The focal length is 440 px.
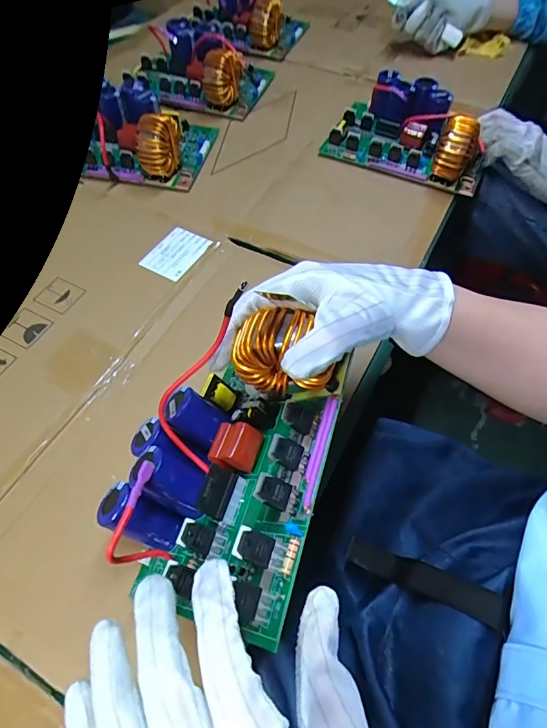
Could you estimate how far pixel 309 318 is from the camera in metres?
0.268

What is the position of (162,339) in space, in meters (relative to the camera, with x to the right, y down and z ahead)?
(-0.104, -0.023, 0.410)

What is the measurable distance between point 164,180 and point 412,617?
52.5 centimetres

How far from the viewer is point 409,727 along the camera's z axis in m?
0.305

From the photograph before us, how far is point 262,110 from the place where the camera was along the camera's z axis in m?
0.625

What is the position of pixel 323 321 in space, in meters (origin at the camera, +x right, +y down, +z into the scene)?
(0.029, -0.025, 0.255)

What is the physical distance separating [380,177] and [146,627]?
20.34 inches

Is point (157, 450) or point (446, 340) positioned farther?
point (446, 340)

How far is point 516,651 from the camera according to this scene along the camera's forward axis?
24.8 centimetres

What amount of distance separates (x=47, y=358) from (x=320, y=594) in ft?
1.043

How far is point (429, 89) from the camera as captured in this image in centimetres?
53.3

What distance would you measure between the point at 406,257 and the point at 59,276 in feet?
1.273

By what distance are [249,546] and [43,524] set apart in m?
0.186

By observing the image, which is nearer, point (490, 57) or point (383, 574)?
point (383, 574)

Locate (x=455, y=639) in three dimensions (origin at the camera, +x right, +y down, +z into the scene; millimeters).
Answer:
(133, 201, 319)

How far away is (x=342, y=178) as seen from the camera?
1.718 ft

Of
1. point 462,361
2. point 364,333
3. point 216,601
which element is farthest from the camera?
point 462,361

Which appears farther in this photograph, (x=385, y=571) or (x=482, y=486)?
(x=482, y=486)

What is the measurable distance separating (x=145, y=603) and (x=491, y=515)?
357 millimetres

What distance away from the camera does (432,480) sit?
18.27 inches

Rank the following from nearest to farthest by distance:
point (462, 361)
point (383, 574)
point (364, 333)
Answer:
point (364, 333) → point (462, 361) → point (383, 574)

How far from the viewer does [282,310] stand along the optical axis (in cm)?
27.0

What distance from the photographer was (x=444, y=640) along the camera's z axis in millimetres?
323
